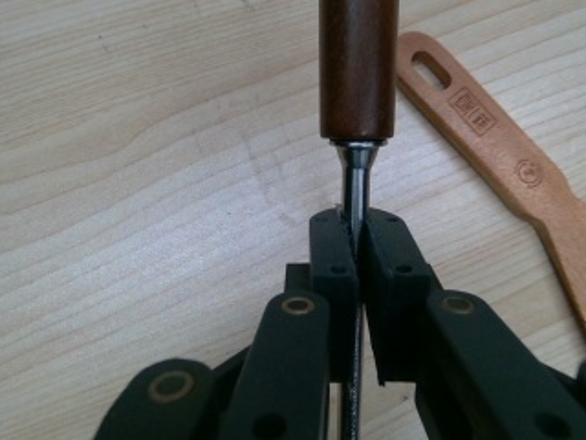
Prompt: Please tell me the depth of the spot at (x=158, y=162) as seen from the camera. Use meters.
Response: The spot at (x=158, y=162) sits about 0.165 meters away.

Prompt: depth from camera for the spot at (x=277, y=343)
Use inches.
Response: Approximately 2.4 inches.

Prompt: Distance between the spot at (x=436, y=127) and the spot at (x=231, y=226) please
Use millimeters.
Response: About 96 millimeters.

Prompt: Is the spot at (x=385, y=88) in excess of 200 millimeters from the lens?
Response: Nope.

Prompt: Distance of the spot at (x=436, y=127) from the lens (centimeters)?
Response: The camera is 16.7 centimeters from the spot at (x=436, y=127).

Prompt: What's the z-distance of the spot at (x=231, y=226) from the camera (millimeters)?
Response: Its depth is about 161 millimeters.

